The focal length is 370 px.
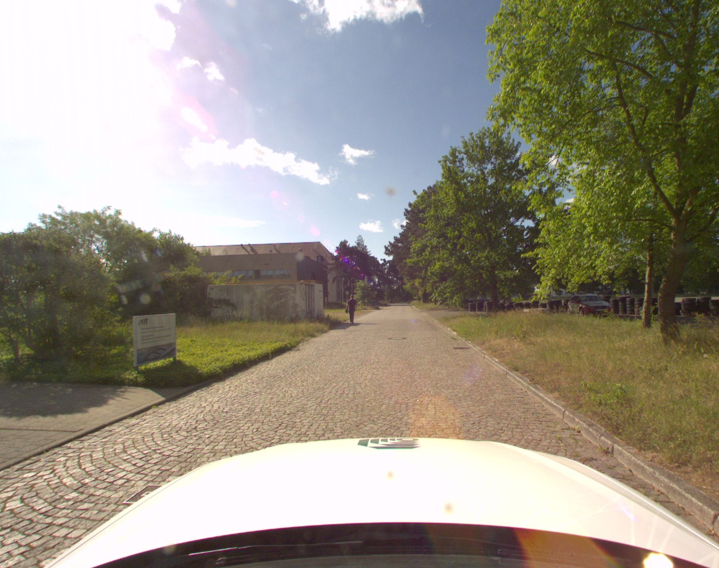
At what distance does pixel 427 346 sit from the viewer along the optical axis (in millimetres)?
11841

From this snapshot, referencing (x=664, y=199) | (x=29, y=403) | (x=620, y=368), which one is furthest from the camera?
(x=664, y=199)

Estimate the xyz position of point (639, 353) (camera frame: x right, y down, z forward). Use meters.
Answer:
(5.27, 1.30, 6.65)

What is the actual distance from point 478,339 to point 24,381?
11.0 metres

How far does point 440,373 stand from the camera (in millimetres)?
7507

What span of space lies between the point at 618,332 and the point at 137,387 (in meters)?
11.6

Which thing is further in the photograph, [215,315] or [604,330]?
[215,315]

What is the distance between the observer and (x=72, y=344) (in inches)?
366

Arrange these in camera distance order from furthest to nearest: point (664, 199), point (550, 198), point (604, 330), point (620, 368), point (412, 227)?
point (412, 227)
point (604, 330)
point (664, 199)
point (550, 198)
point (620, 368)

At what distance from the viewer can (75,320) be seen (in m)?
9.67

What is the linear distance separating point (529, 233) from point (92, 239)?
24.5m

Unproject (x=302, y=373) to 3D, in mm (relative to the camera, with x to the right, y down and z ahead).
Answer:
(-1183, 1878, 7929)

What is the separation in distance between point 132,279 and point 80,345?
15.0m

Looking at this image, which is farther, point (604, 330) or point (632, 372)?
point (604, 330)

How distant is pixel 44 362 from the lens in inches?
337

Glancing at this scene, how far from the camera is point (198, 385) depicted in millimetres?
7241

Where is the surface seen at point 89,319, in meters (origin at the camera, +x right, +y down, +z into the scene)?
(-7.06, 0.94, 10.29)

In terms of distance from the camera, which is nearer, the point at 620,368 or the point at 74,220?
the point at 620,368

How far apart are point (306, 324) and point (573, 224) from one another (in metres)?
13.4

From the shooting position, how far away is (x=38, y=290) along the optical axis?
29.1 ft

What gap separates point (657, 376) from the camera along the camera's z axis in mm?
5206

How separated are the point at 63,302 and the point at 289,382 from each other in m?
5.74

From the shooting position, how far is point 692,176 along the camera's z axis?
5.36 m
